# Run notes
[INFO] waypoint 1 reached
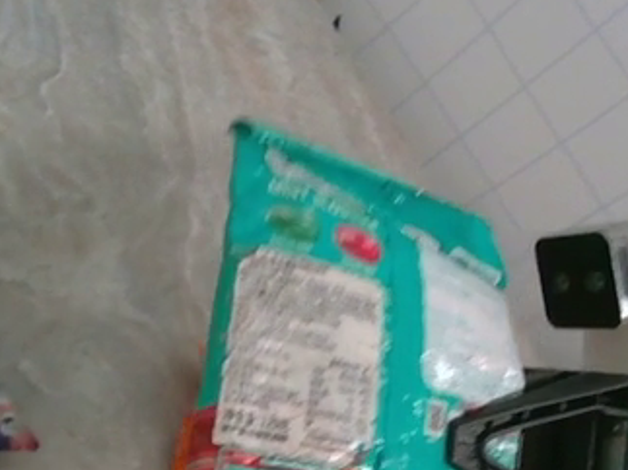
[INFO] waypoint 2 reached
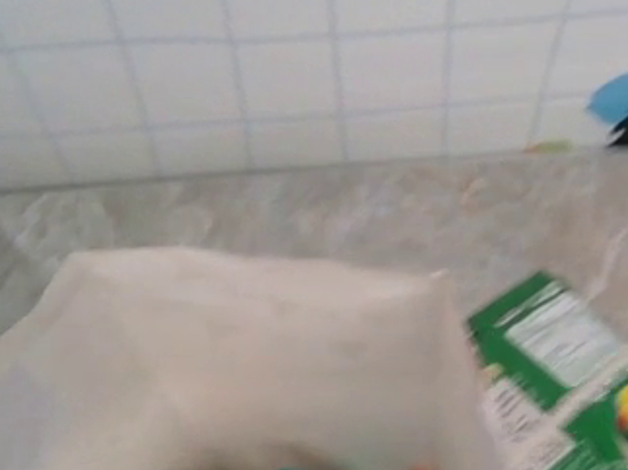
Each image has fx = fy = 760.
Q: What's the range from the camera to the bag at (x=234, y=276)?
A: 23.3 cm
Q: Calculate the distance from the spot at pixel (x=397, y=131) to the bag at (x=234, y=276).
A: 39.0 cm
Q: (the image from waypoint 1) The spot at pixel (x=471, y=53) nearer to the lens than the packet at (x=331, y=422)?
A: Nope
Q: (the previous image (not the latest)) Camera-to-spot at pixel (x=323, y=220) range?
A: 24.5 cm
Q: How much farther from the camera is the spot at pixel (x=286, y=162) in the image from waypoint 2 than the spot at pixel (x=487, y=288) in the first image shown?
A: 34.1 cm
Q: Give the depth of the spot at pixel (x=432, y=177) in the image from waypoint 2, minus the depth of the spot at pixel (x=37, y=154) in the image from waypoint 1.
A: 12.9 cm
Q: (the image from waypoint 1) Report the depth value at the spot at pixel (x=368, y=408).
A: 22.8 cm
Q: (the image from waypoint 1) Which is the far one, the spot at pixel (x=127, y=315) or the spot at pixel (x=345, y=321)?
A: The spot at pixel (x=127, y=315)
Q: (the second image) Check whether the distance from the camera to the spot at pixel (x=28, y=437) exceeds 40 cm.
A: Nope
